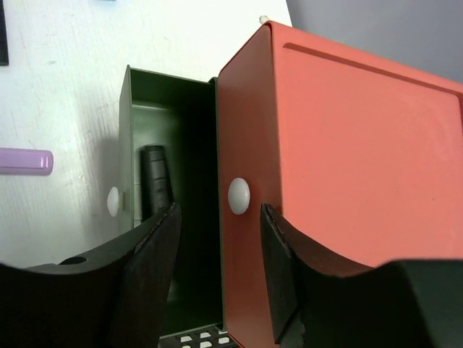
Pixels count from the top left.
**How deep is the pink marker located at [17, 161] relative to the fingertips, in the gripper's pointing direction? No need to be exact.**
About 0.09 meters, forward only.

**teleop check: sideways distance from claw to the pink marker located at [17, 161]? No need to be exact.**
Roughly 0.19 meters left for the pink marker located at [17, 161].

